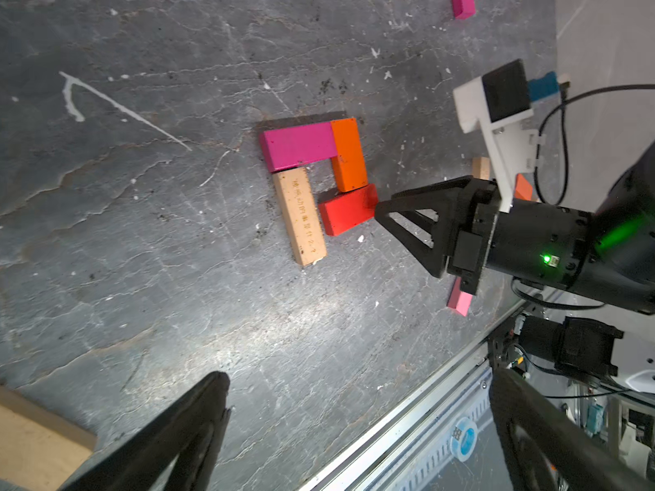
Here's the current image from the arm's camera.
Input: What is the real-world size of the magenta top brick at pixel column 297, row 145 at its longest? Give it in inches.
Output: 2.5
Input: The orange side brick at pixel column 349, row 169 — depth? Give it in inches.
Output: 10.0
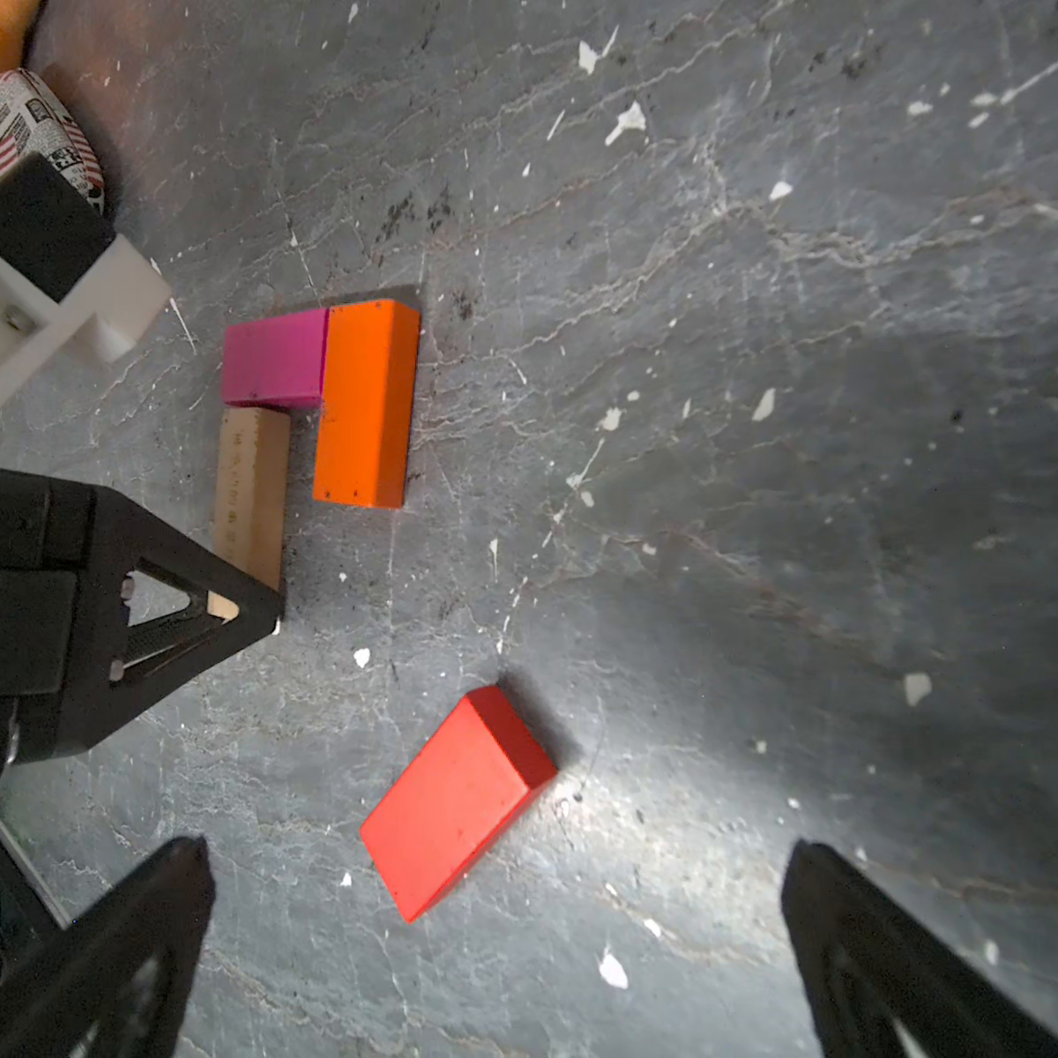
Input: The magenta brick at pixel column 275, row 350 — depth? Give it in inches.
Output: 8.4
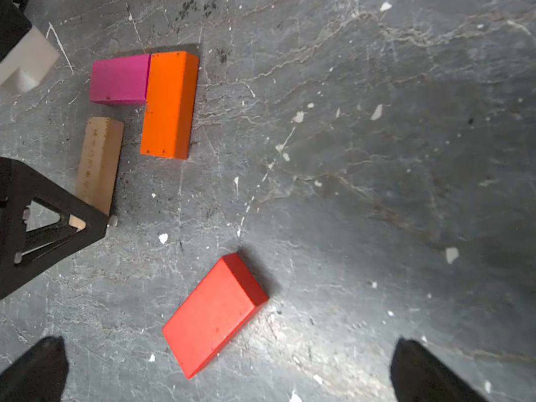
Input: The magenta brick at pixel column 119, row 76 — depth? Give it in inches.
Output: 9.0
